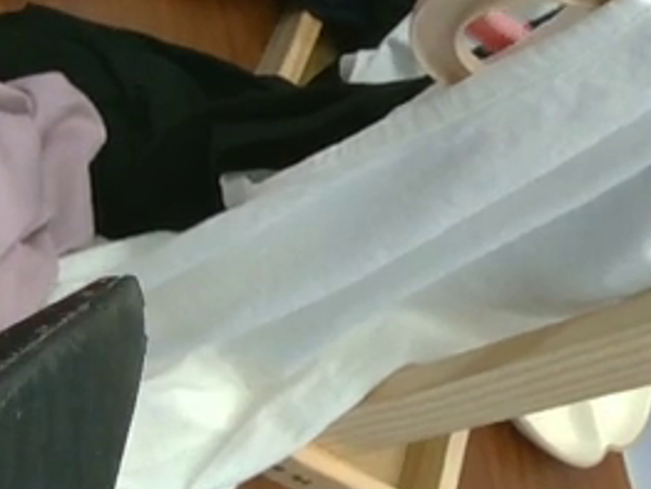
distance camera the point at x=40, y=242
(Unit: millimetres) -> 521 mm or so.
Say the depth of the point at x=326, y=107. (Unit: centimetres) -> It's about 44.6 cm away.
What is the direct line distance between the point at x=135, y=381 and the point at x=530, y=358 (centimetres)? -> ~33.7 cm
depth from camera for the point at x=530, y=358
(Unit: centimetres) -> About 46.2 cm from the camera.
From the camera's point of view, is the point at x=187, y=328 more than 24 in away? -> No
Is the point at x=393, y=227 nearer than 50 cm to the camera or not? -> Yes
